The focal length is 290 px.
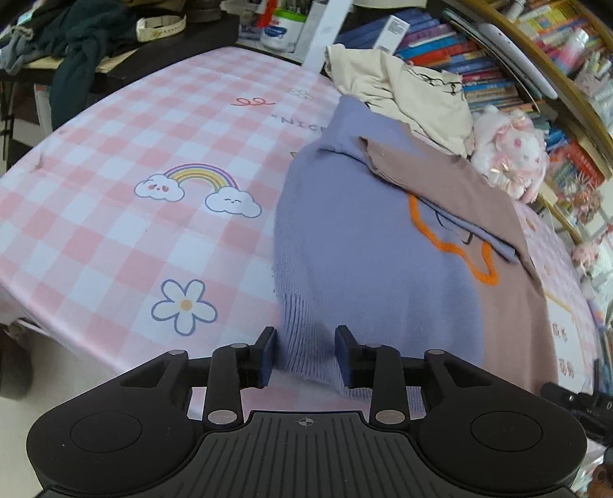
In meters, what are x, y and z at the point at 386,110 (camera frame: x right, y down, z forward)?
(0.142, -0.277, 0.448)

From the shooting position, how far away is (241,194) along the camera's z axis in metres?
0.23

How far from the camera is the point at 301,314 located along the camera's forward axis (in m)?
0.16

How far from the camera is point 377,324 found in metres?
0.18

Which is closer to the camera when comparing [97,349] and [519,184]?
[97,349]

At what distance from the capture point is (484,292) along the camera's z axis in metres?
0.26

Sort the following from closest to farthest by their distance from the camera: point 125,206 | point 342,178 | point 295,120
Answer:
point 125,206 → point 342,178 → point 295,120

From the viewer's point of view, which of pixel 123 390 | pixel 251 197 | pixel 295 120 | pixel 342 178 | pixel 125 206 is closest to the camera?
pixel 123 390

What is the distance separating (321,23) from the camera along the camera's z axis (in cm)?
40.1

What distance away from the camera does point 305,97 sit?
38.5 cm

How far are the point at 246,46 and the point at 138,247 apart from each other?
571mm

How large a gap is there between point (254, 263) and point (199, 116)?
19.9cm

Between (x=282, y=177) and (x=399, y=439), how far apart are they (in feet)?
0.78

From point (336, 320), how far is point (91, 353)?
14.9 cm

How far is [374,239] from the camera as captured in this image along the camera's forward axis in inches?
9.10

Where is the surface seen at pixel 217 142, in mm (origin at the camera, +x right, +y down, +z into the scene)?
(-88, -120, 254)

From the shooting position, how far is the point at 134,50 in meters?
0.29

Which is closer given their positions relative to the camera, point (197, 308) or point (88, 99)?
point (197, 308)

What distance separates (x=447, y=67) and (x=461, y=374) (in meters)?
0.66

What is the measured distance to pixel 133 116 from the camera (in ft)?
0.78

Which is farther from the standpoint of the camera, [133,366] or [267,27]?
[267,27]

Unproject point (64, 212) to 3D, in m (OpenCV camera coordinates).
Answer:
(-0.184, -0.039, 0.156)

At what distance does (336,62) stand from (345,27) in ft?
0.56
